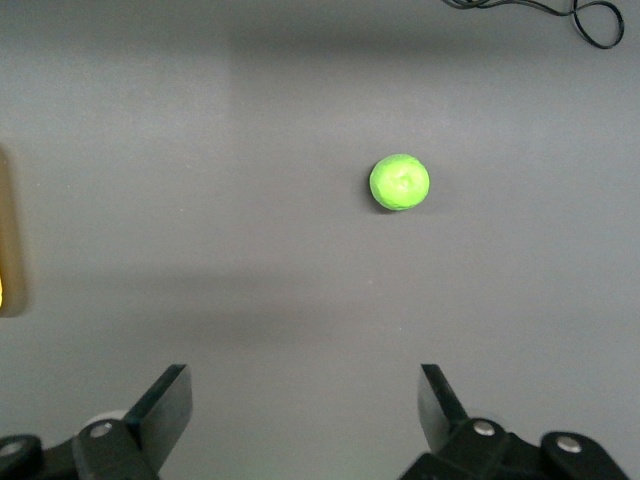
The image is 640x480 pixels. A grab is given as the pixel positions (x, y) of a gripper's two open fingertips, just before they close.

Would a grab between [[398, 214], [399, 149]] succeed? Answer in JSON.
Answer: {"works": true}

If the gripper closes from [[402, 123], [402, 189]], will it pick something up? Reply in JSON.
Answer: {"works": false, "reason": "finger_hits_object"}

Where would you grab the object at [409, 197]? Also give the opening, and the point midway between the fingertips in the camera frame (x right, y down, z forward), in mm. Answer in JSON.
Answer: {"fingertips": [[389, 216], [406, 148]], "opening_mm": 90, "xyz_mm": [98, -77, 504]}

